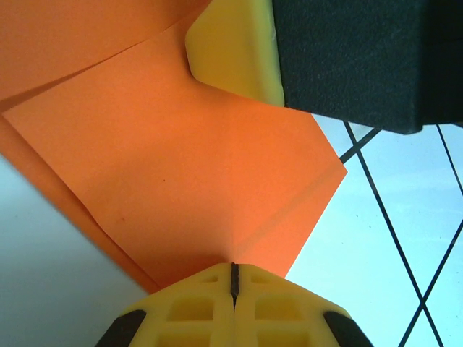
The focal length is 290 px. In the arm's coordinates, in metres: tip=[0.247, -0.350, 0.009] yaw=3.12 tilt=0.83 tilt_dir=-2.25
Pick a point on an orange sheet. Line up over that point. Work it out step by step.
Orange sheet: at (197, 175)
Where the gripper would land: (227, 277)
Offset right in the image ≈ -0.012 m
Offset up in the image ≈ 0.035 m
Image right, in the arm's axes = (cos(yaw), sin(yaw)) = (cos(3.12), sin(3.12)) = (-1.000, 0.022)
Image up, in the arm's axes = (-sin(yaw), cos(yaw)) = (-0.022, -1.000)
Move = offset right × image right + offset up × image up = -0.012 × (-1.000, 0.022) + 0.035 × (-0.022, -1.000) = (0.011, -0.035) m
Target = tip + move = (0.247, -0.350) + (0.011, -0.035) = (0.258, -0.385) m
Distance to move = √(0.011² + (-0.035)²) = 0.037 m
Already lined up (within 0.02 m)? 0.037 ≥ 0.02, so no
